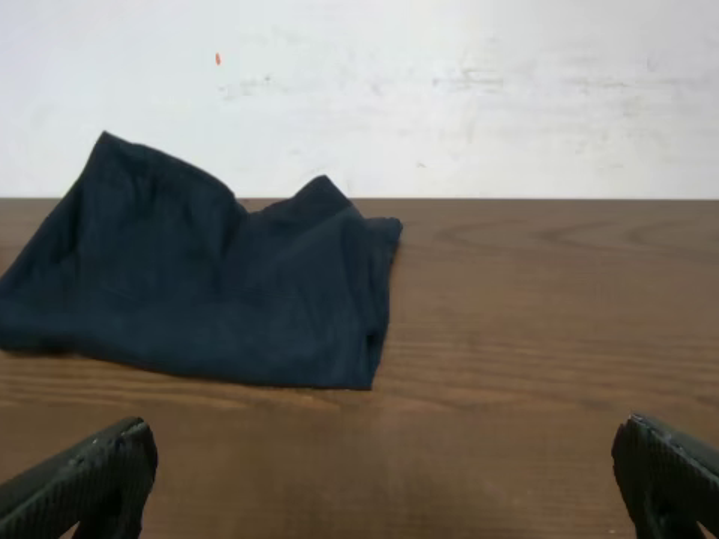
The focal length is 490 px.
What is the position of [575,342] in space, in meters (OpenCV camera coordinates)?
(0.169, 0.056, 0.369)

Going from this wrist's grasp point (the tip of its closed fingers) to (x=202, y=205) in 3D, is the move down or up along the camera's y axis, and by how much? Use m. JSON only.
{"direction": "up", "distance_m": 0.093}

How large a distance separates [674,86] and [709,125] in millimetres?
68

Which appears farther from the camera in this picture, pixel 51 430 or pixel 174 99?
pixel 174 99

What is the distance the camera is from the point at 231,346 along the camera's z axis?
0.33m

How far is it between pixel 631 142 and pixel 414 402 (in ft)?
1.45

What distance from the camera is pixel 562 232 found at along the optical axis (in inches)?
20.61

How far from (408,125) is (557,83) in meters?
0.17

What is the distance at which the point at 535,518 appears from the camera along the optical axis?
249mm

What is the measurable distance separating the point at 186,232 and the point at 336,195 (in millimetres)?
139

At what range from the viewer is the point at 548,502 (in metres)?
0.26

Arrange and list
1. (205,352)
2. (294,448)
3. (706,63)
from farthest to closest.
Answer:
(706,63)
(205,352)
(294,448)

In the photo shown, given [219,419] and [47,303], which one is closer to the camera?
[219,419]

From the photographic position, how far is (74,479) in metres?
0.07

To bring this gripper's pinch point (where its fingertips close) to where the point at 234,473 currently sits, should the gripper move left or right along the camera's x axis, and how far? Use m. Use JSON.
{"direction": "left", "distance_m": 0.076}

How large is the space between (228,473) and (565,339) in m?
0.26

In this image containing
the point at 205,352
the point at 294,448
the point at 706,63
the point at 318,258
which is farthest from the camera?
the point at 706,63

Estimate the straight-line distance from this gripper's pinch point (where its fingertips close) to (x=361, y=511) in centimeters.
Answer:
19.0

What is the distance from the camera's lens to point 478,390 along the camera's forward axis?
1.087ft

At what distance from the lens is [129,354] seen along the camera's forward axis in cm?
33.8

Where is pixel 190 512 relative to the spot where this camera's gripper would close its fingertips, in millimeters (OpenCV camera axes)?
(-95, 96, 169)

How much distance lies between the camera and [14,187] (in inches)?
25.75

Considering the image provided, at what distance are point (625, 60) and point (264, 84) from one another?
40.4 cm

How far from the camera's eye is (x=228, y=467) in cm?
28.7

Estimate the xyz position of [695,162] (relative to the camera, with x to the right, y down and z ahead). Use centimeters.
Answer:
(41.0, -13.1, 56.5)

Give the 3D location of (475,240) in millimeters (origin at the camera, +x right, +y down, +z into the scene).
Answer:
(125, -31, 517)

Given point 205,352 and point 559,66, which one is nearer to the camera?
point 205,352
